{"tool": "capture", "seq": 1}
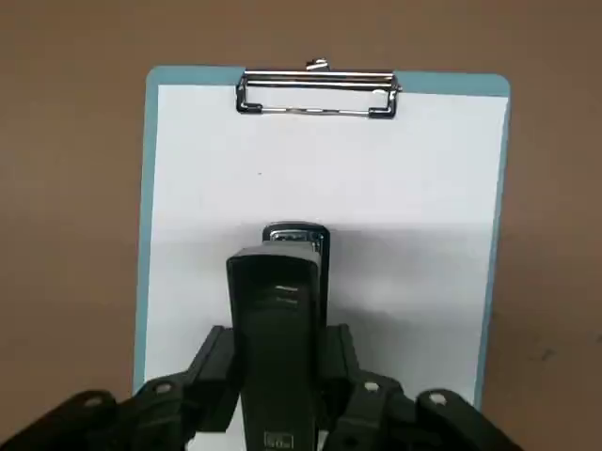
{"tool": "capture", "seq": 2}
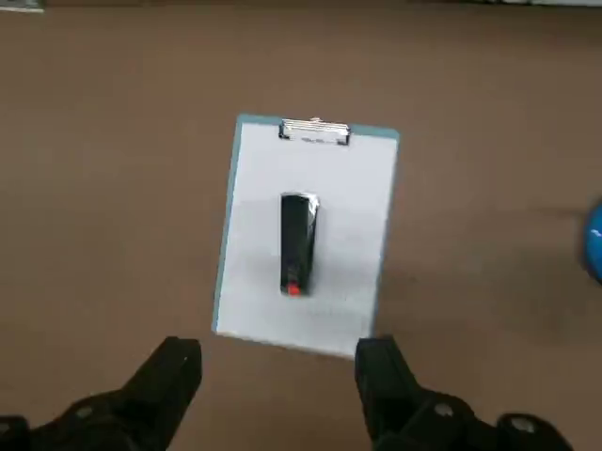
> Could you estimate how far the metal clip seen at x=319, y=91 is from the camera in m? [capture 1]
Approximately 0.217 meters
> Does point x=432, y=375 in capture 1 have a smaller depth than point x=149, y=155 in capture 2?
Yes
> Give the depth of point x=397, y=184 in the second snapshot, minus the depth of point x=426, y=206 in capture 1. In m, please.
0.261 meters
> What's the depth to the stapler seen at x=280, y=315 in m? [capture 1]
Approximately 0.126 meters
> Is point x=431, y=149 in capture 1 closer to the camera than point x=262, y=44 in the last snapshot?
Yes
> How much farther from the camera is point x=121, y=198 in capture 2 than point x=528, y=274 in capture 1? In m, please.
0.312 meters
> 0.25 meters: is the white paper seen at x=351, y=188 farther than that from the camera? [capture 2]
Yes
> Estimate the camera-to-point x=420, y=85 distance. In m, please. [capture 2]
Approximately 0.469 meters
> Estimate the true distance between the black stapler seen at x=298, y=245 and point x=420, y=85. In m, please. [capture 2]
Approximately 0.262 meters
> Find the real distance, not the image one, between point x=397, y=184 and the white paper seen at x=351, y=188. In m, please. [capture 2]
Approximately 0.059 meters
